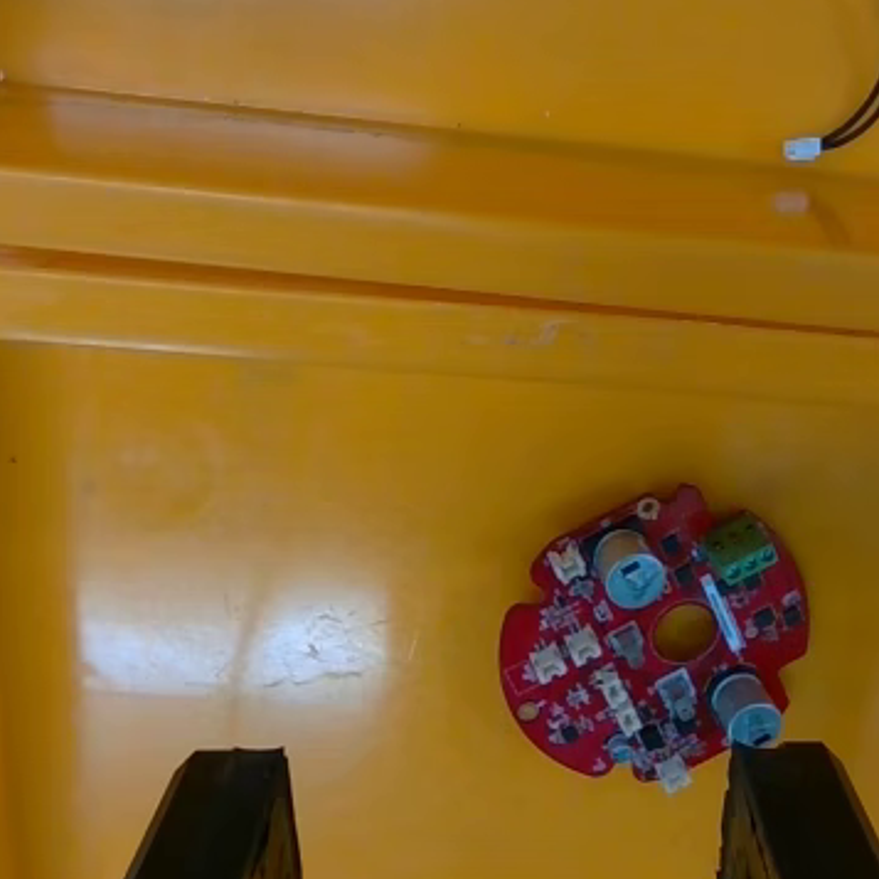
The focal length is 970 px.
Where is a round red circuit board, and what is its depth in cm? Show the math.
Position in the image: (698, 599)
Endpoints: (524, 732), (778, 542)
Span in the image = √((778 - 524)² + (732 - 542)²) = 317 px
Real span ≈ 9.1 cm
Depth = focal length × real span / span in the image = 970 × 9.1 / 317 = 27.8 cm
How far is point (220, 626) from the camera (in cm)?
27.9
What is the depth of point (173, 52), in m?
0.228
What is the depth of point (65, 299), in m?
0.181
